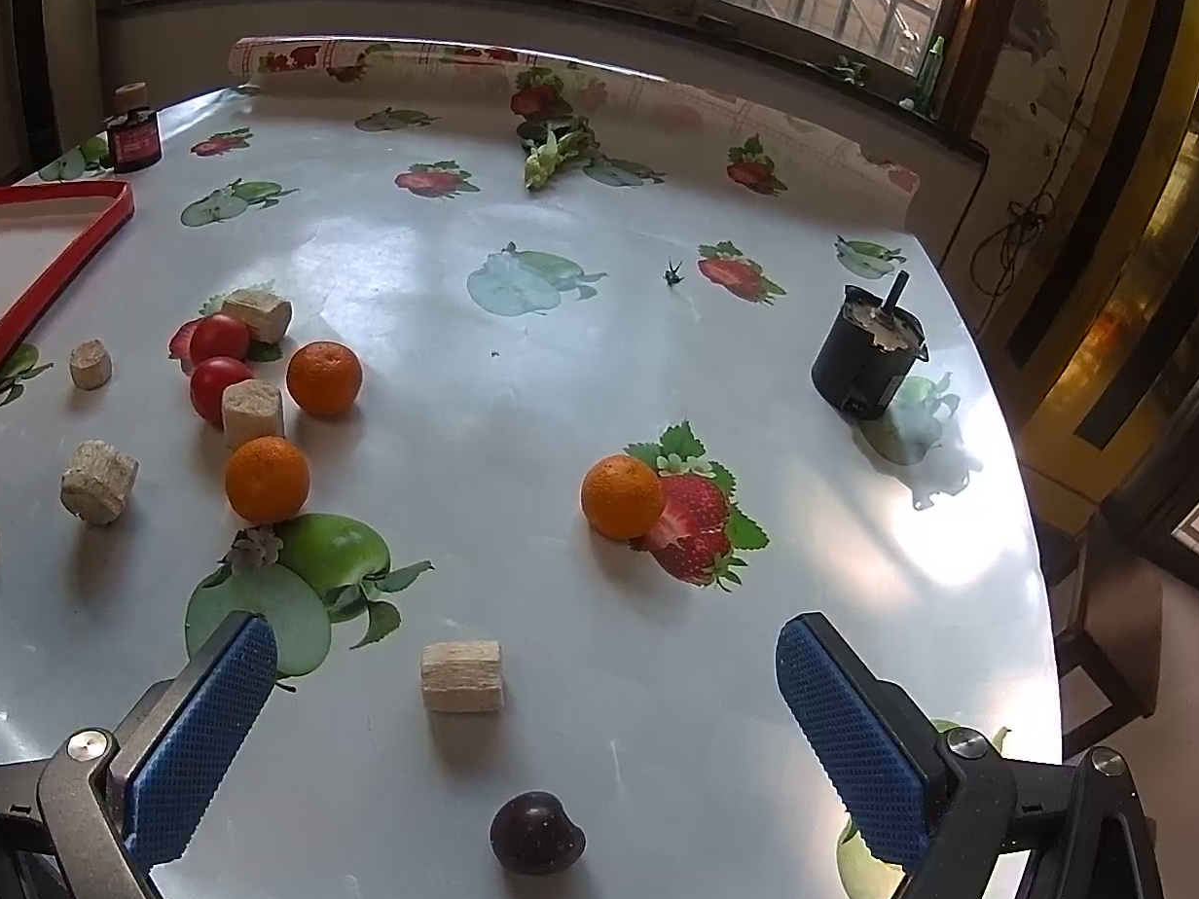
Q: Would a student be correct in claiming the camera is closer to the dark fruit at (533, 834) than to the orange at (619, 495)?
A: Yes.
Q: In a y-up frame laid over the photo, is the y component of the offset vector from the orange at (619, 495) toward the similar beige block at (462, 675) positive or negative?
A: Negative.
